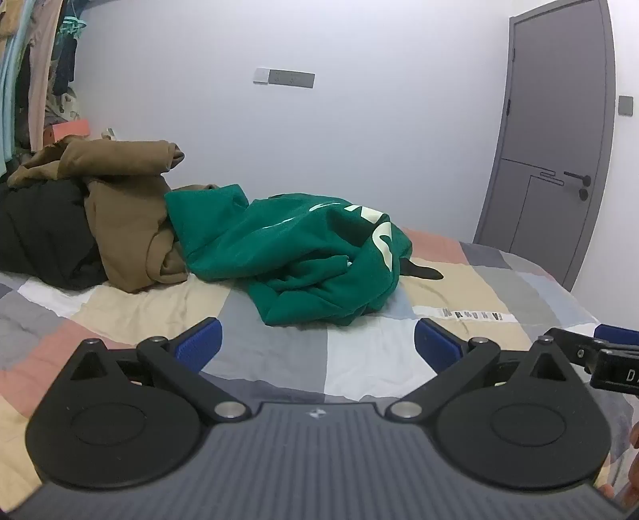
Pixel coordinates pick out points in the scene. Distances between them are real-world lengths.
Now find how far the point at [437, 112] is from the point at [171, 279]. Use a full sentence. The 3D distance between the point at [171, 279] and the point at [437, 112] comes to 6.0 ft.
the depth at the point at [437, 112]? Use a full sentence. The camera is separated from the point at [437, 112] by 5.4 ft.
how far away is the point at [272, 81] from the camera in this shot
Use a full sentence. The depth at the point at [272, 81] is 5.1 ft.
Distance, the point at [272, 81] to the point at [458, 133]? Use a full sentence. The estimated distance from the point at [458, 133] to the point at [272, 81] is 4.0 ft.
